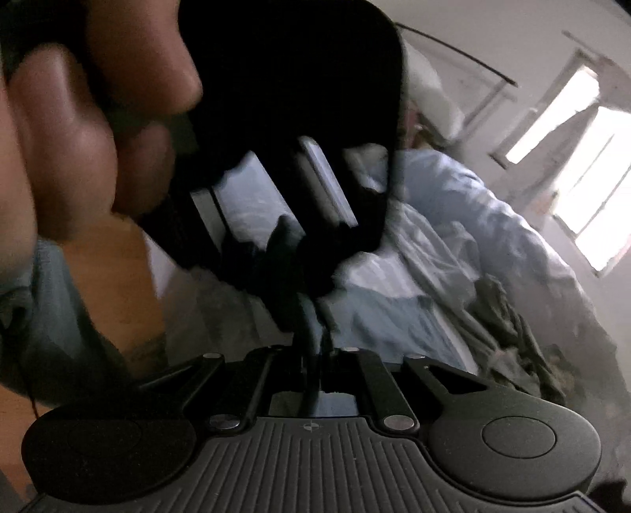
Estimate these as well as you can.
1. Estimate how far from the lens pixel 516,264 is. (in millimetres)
about 698 millimetres
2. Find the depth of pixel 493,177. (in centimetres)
about 132.1 centimetres
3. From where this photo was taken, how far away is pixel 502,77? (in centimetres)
about 109.7 centimetres
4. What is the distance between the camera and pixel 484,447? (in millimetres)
about 43 millimetres
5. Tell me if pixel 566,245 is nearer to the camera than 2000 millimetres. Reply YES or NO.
YES
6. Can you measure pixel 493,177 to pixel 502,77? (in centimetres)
about 57.4 centimetres
